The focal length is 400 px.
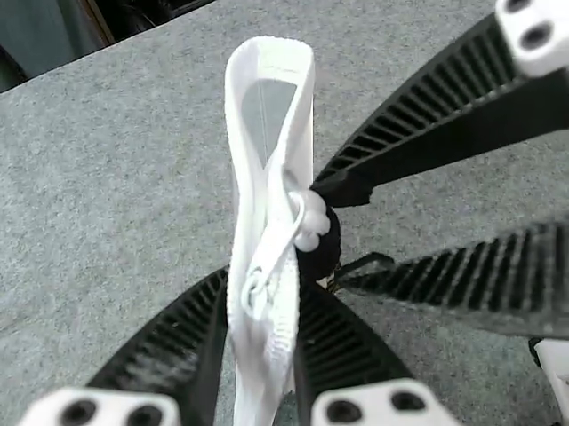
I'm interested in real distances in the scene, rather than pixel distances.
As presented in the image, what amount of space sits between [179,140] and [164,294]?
15.9 cm

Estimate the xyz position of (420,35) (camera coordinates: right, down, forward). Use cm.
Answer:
(16.0, -19.1, 44.8)

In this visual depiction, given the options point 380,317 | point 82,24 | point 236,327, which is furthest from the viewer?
point 82,24

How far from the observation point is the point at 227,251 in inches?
13.40

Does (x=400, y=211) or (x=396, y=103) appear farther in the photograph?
(x=400, y=211)

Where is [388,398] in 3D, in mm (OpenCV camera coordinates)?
(21, 35, 75)

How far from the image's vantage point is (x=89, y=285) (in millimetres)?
338

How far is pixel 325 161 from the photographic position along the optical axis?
37.6cm

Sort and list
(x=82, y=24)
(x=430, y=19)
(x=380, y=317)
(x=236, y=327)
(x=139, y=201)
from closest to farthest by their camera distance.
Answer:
(x=236, y=327), (x=380, y=317), (x=139, y=201), (x=430, y=19), (x=82, y=24)

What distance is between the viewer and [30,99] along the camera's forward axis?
454 mm

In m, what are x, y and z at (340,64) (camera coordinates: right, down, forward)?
(0.070, -0.156, 0.438)

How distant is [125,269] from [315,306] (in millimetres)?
271

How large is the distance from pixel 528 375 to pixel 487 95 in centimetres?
25.5

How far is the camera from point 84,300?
0.331 m

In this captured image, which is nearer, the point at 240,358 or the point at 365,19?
the point at 240,358

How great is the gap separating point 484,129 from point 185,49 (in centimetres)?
43.2

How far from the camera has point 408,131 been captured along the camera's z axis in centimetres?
11.5

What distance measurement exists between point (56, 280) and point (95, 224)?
5.6cm

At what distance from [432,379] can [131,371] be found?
252 mm

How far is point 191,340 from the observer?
0.096 meters

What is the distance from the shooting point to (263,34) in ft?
1.550

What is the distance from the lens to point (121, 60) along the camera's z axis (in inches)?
18.60

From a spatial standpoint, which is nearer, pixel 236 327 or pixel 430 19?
pixel 236 327
